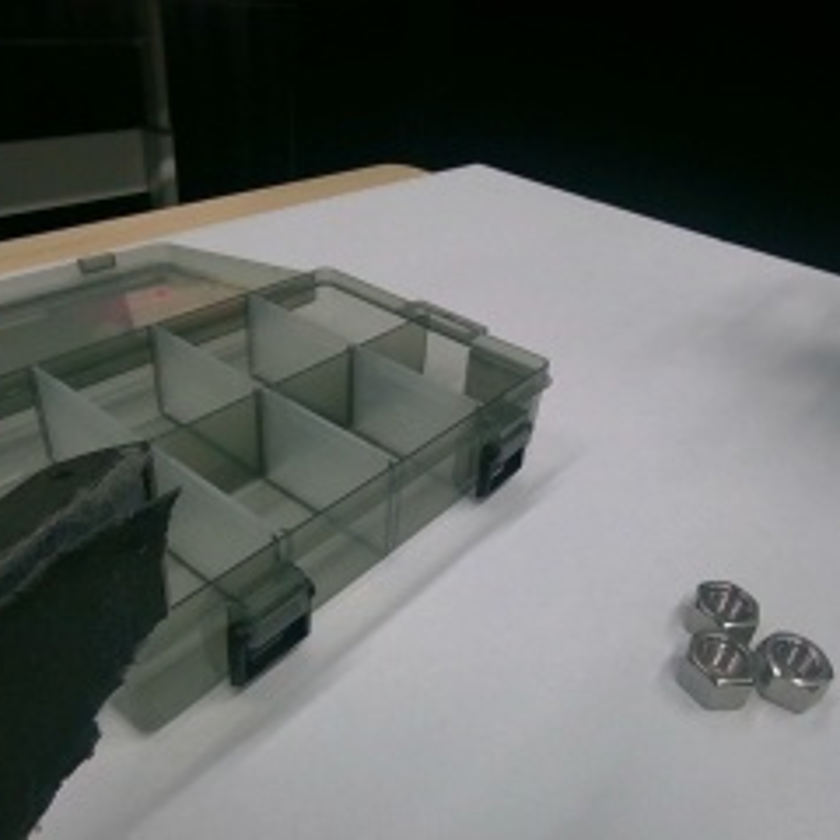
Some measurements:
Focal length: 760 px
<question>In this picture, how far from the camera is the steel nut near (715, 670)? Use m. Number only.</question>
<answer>0.231</answer>
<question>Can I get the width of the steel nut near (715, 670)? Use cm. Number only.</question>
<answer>2.1</answer>
